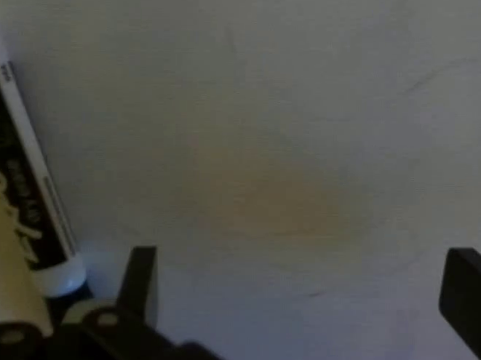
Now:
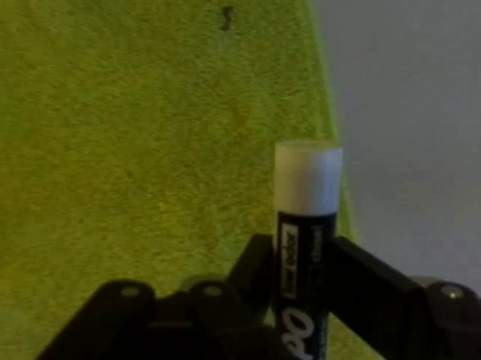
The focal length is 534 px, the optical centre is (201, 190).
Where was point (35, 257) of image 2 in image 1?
out of view
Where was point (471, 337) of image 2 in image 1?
on the gripper
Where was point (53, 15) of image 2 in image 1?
out of view
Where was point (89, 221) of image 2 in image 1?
out of view
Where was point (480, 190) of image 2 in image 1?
[100, 16]
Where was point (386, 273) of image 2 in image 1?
on the gripper
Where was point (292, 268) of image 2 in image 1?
moved
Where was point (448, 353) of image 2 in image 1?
on the gripper
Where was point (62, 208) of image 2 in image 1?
out of view
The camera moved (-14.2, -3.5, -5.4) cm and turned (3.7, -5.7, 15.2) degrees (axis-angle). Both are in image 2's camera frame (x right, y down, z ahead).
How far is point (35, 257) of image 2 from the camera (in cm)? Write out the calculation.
In image 1: out of view, so can't triangulate
Depth ~ 24.7 cm
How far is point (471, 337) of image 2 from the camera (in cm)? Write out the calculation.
In image 1: it moves with the camera, so can't triangulate
Depth ~ 9.7 cm
